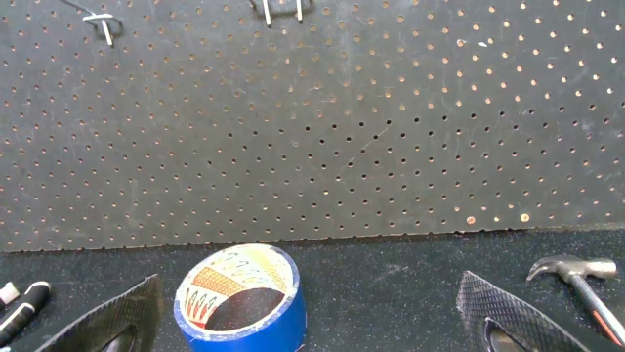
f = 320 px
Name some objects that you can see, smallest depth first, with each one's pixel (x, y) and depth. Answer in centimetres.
claw hammer: [573, 270]; 25.9 cm
blue tape roll: [225, 273]; 27.4 cm
metal pegboard hook: [102, 18]; 28.9 cm
black handle tool: [36, 295]; 30.8 cm
black pegboard: [202, 121]; 31.6 cm

